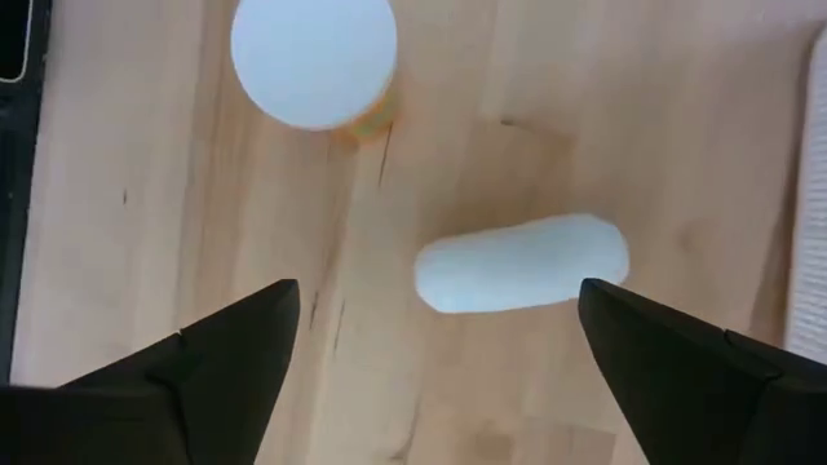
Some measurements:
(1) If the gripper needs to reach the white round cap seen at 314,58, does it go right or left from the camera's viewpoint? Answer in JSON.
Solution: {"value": "left"}
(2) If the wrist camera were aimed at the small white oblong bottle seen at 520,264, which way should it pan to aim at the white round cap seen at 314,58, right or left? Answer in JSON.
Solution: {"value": "left"}
